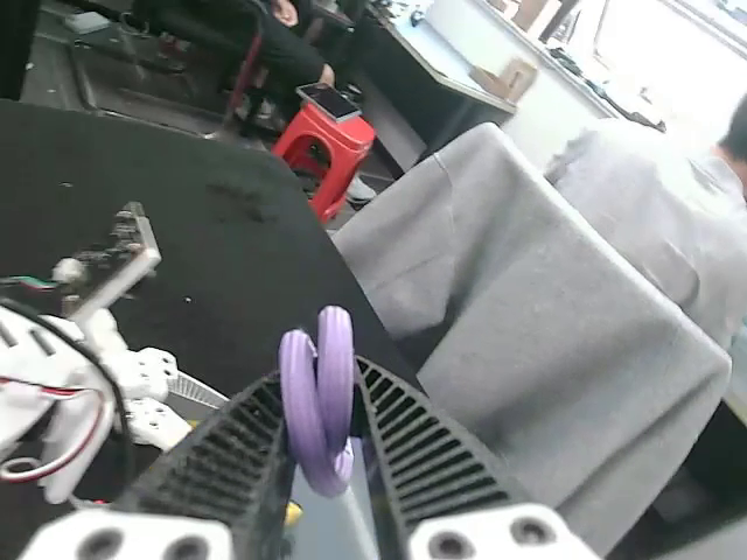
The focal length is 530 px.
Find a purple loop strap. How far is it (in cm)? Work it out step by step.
Location: (318, 405)
Edge pixels: (283, 401), (351, 401)
Size in pixels = 351 − 283 = 68 px
Physical size ≈ 1.4 cm
Depth = focal length × physical size ÷ size in pixels = 530 × 1.4 ÷ 68 = 10.9 cm
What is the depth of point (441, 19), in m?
2.54
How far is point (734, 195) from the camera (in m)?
0.86
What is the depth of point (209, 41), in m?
1.69
